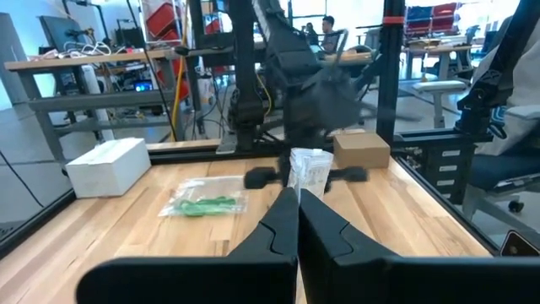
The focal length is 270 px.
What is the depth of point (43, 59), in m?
2.11
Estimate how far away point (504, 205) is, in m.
1.54
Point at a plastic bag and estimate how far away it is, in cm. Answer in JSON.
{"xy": [207, 195], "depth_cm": 56.8}
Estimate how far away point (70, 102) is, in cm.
226.7
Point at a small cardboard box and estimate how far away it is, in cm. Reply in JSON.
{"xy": [105, 171], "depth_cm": 56.7}
